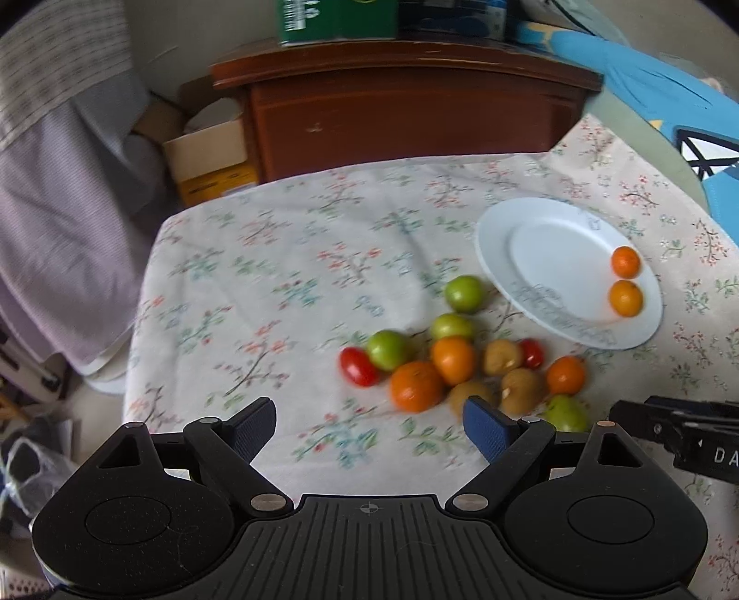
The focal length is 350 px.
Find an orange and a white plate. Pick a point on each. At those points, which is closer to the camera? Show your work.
Orange: pixel (416, 386), depth: about 20.1 cm
White plate: pixel (545, 250), depth: about 30.6 cm
Compare the depths: 20.1 < 30.6
Answer: orange
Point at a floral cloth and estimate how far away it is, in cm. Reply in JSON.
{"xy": [260, 282], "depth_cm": 29.0}
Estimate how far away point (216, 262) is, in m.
0.31
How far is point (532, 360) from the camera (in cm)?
21.9
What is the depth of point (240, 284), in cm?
28.9
